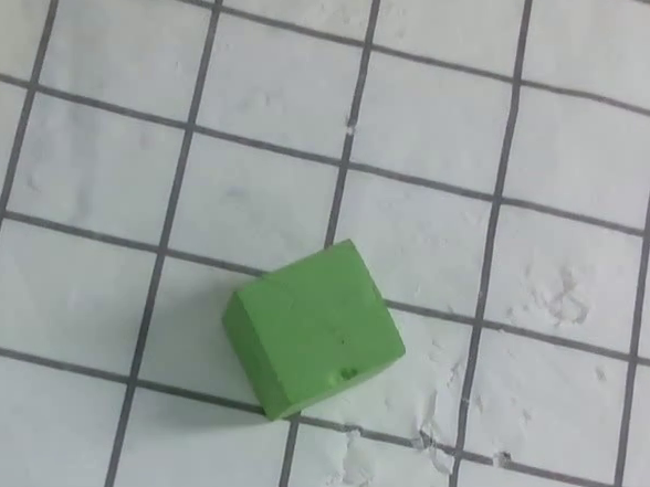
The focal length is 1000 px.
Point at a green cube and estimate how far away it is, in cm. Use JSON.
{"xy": [308, 323], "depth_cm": 25.6}
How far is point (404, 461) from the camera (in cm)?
28.8
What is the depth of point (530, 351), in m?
0.298
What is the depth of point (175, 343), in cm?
28.9
